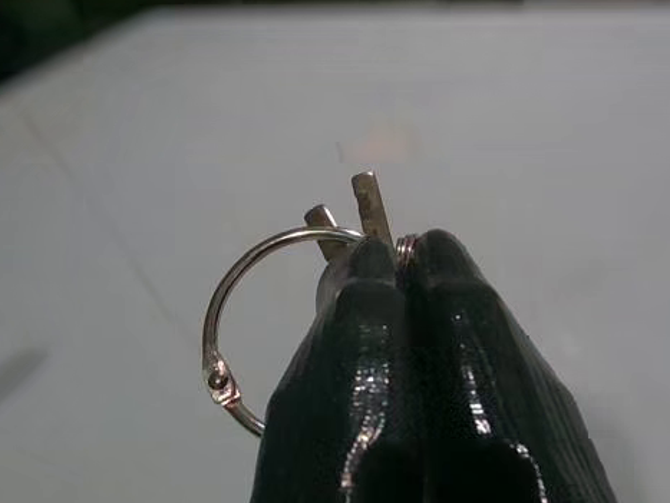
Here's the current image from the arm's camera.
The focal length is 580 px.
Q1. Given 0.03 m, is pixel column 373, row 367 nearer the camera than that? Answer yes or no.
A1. No.

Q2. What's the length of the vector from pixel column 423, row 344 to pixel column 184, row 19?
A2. 1.008 m.

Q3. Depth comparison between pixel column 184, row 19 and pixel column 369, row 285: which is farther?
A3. Pixel column 184, row 19.

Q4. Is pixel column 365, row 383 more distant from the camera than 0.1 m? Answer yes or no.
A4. No.

